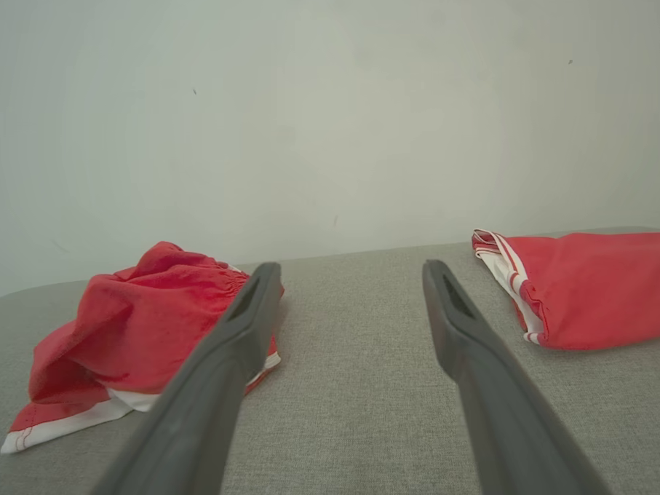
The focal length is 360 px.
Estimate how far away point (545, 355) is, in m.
0.27
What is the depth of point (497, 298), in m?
0.34
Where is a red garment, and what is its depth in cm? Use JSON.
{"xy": [110, 357], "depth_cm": 23.6}
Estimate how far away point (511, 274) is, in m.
0.29
